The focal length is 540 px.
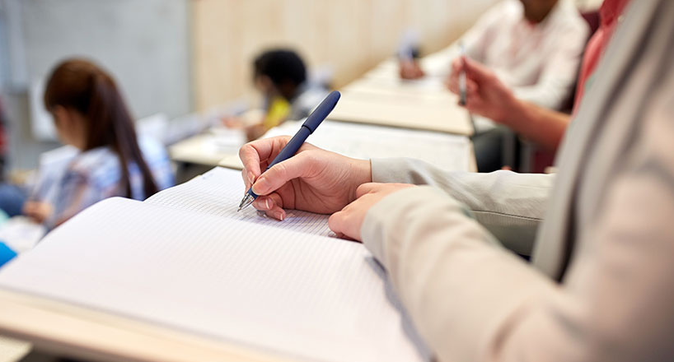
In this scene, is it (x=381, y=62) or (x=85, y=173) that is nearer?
(x=85, y=173)

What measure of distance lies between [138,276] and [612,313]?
0.37 meters

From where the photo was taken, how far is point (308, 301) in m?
0.47

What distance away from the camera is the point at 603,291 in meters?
0.33

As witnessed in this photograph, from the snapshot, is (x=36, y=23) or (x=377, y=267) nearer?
(x=377, y=267)

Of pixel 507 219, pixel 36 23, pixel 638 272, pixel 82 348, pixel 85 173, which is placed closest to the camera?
pixel 638 272

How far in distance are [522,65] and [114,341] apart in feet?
7.54

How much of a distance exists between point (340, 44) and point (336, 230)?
4.63 meters

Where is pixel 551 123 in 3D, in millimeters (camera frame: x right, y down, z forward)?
(571, -152, 1448)

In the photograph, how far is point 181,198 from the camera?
0.70 m

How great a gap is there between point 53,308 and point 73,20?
210 inches

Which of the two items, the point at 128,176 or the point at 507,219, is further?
the point at 128,176

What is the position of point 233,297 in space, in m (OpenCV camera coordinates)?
(-0.09, 0.10, 0.46)

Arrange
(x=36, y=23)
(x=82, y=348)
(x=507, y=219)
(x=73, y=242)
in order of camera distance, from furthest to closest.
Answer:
(x=36, y=23) > (x=507, y=219) > (x=73, y=242) > (x=82, y=348)

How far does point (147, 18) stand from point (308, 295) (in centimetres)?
517

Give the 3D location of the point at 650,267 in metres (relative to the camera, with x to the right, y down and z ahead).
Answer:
(0.19, 0.05, 0.32)

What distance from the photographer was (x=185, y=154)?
2.64 m

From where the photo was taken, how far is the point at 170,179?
265 cm

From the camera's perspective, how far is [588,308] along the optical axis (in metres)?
0.34

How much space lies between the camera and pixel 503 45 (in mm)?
2614

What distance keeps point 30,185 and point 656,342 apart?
3736 mm

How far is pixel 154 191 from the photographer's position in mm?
1917

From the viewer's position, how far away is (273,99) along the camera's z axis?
12.3 feet
